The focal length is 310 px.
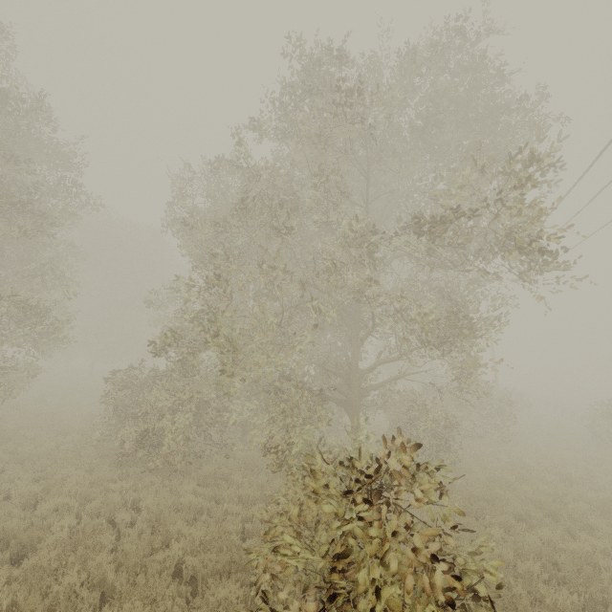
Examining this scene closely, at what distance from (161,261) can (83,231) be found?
21.6ft

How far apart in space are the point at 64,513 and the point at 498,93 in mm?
17911

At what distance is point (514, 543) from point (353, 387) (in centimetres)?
606

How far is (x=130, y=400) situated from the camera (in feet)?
41.3

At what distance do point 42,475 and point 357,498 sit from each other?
36.5ft

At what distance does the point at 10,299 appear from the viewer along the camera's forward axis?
928 centimetres

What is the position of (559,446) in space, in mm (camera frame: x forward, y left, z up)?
(16922, -14040, -7747)

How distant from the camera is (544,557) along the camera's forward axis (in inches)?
278

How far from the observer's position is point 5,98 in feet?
29.8

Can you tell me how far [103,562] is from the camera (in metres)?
5.85

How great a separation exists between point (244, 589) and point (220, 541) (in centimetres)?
121

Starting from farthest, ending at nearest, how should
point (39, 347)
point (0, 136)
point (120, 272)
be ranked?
1. point (120, 272)
2. point (39, 347)
3. point (0, 136)

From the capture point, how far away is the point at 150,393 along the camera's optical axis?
1143 centimetres

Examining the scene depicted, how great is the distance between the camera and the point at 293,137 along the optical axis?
998 cm

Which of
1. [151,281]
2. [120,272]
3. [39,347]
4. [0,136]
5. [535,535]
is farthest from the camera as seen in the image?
[151,281]

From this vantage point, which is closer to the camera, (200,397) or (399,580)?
(399,580)

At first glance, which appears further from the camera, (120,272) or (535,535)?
(120,272)

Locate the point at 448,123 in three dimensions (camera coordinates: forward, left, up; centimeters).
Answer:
(994, -464, 592)

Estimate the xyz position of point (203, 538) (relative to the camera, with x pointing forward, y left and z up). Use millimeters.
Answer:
(6703, 2252, -5101)

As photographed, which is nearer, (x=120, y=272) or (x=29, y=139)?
(x=29, y=139)

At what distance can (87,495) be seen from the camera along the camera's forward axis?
27.2ft

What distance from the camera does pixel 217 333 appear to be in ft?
25.1
